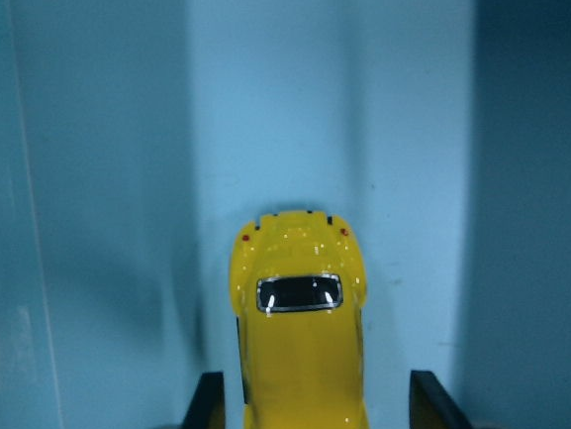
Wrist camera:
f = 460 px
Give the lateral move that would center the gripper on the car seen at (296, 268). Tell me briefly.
My estimate is 0.3 inches left.
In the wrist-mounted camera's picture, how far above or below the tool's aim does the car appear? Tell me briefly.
Target offset 1.9 inches up.
